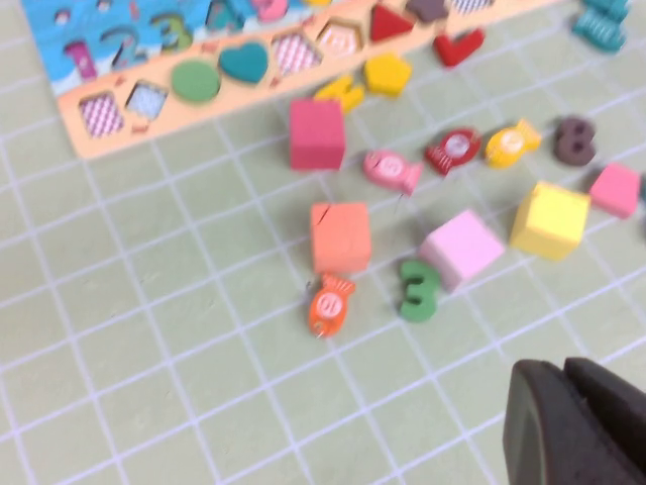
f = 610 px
- Estimate the distance between the camera and the spot at [262, 457]. Tell me briefly.
- Roughly 36.3 centimeters.
- How far off is the spot at [436, 104] from whoever took this picture? Tell me briefly.
- About 46.6 centimeters.
- From where this photo was taken, how far away is the board at [76, 140]? Tell me briefly.
- Somewhere near 44.0 centimeters.
- Check whether the distance from the camera to the spot at [2, 206] is below 72 centimeters.
- Yes
- From where this photo was taken, how far away is the spot at [379, 261]? Tell me briefly.
- Somewhere near 41.3 centimeters.
- What is the distance between the camera and the spot at [339, 266]? Tell me briefly.
- About 39.1 centimeters.
- Estimate the camera's range to the spot at [68, 273]. Tell me briefly.
- Looks like 40.4 centimeters.
